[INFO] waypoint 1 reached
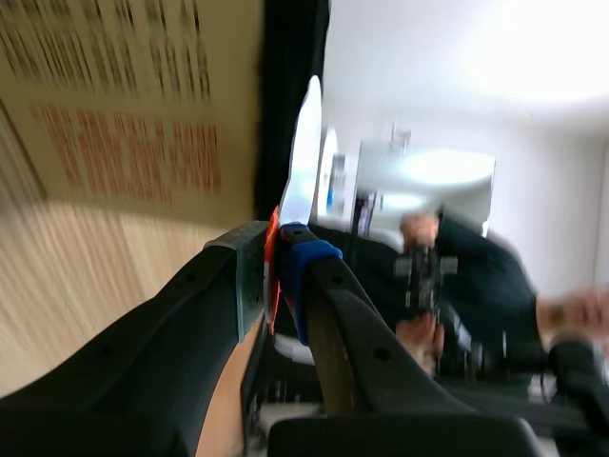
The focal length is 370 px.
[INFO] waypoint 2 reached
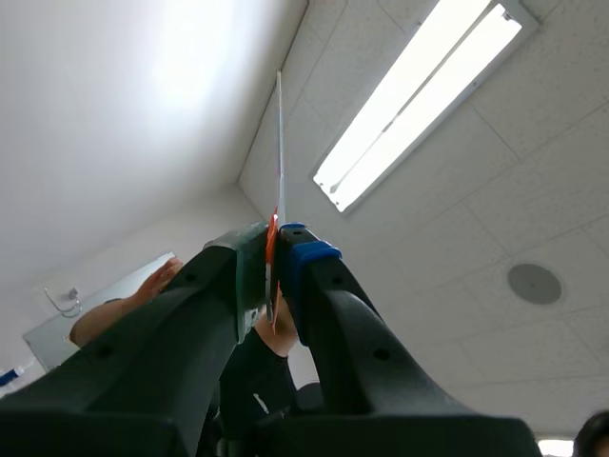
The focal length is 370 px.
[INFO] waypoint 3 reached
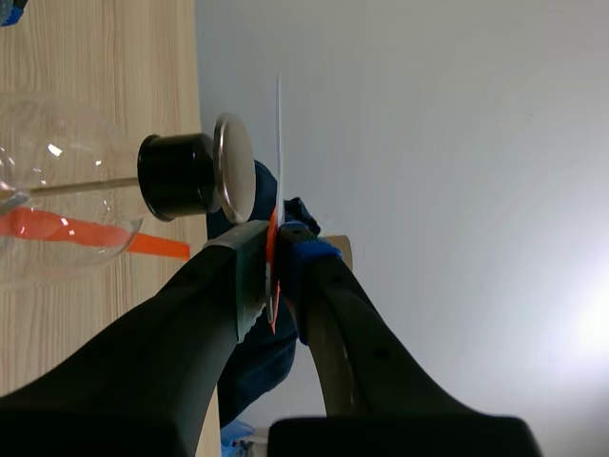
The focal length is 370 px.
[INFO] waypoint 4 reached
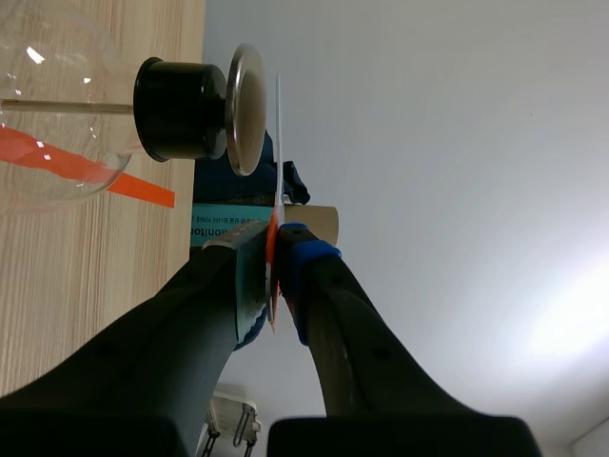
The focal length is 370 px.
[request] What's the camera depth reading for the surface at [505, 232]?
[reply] 1.15 meters
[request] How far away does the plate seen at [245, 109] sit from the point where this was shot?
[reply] 0.13 meters
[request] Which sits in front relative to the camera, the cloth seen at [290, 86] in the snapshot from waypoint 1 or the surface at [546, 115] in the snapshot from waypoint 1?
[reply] the cloth seen at [290, 86] in the snapshot from waypoint 1
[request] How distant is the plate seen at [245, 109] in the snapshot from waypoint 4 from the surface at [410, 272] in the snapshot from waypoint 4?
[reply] 1.23 meters
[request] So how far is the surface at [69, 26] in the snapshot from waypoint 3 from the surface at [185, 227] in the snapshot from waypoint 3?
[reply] 0.24 meters
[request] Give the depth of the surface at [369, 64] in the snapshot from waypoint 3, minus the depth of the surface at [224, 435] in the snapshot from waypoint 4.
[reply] -1.31 meters
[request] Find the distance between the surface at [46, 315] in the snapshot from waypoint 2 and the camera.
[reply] 1.97 meters
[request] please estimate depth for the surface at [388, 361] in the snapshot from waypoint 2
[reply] 0.07 meters
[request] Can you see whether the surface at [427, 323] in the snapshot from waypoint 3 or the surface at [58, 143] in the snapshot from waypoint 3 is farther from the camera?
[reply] the surface at [427, 323] in the snapshot from waypoint 3
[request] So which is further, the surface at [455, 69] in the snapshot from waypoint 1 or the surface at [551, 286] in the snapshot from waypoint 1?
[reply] the surface at [551, 286] in the snapshot from waypoint 1
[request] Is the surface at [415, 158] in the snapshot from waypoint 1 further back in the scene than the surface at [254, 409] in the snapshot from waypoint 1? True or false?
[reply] true
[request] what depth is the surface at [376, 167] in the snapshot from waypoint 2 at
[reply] 1.75 meters
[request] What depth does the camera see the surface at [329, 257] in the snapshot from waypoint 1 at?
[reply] 0.10 meters
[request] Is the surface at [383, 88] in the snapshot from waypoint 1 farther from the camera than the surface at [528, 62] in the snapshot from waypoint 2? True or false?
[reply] true
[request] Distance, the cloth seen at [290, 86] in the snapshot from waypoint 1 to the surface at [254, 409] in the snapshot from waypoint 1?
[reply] 0.71 meters
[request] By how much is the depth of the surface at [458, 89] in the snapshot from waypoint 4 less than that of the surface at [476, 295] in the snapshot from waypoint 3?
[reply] 0.38 meters
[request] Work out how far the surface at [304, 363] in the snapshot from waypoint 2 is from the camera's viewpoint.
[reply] 2.36 meters
